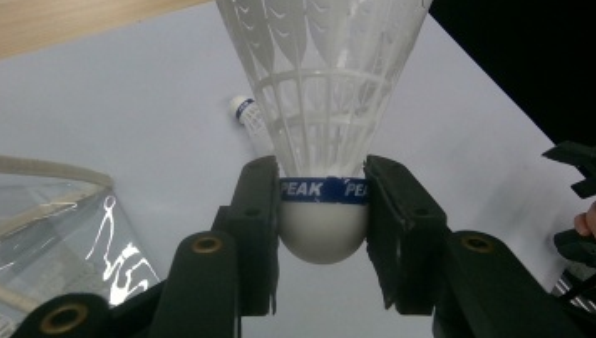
Taking depth into account, the point at (201, 72) and the point at (526, 221) are 41.7 centimetres apart.
Taking depth into account, the point at (390, 146) and the point at (337, 335) are 21.4 centimetres apart.
Taking depth into account, the point at (86, 323) and the point at (583, 266) are 54.6 centimetres apart.
The camera sees the point at (337, 335) at a depth of 31.4 centimetres.
From the camera's viewpoint, the farther of the point at (461, 89) and the point at (201, 72) is the point at (461, 89).
The image puts the point at (86, 323) at a depth of 5.4 centimetres.
From where the picture was taken, the point at (583, 266) is about 44.2 centimetres away.
